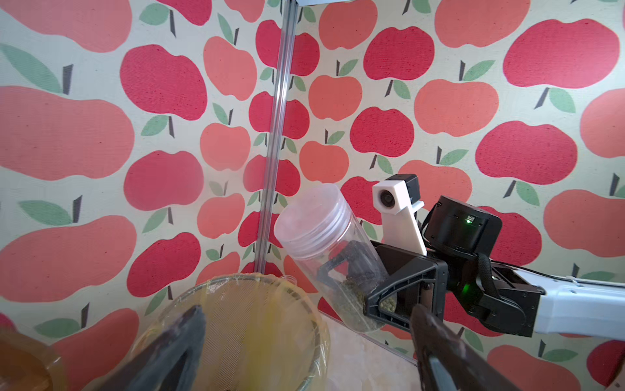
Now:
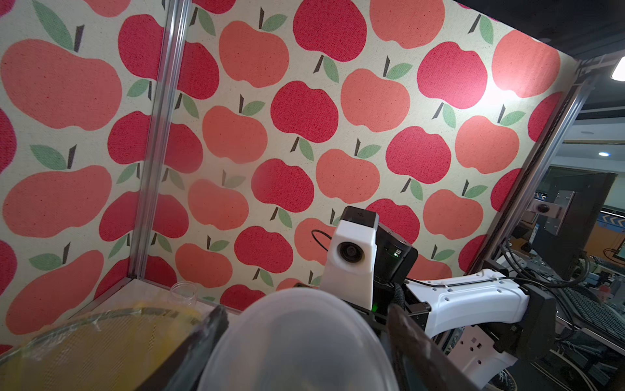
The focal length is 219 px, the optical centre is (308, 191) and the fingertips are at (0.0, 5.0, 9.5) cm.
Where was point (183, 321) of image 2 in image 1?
[282, 289]
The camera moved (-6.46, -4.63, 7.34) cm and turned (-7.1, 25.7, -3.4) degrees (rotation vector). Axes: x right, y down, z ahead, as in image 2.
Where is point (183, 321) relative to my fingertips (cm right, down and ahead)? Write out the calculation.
Match in image 1: (282, 289)
Lens distortion: small
Without the rotation = (282, 289) rotated by (7.1, -25.7, 3.4) degrees = (167, 267)
Parallax in y = 267 − 321 = -54 px
Pixels from centre = 267 − 191 = 76 px
Depth = (focal length × move down − pixels from centre × move ahead) / parallax = (219 × (-4.63) − 76 × 7.34) / (-54) = (-1013.97 − 557.84) / (-54) = -1571.81 / (-54) = 29.1 cm
Right of the camera ≈ -16.7 cm
Down from the camera ≈ 16.3 cm
From the fingertips = (right, down, depth) − fingertips = (-16.7, 16.3, 29.1) − (0.0, 5.0, 9.5) = (-16.7, 11.3, 19.6) cm
Would closing now pinch that exact spot? no
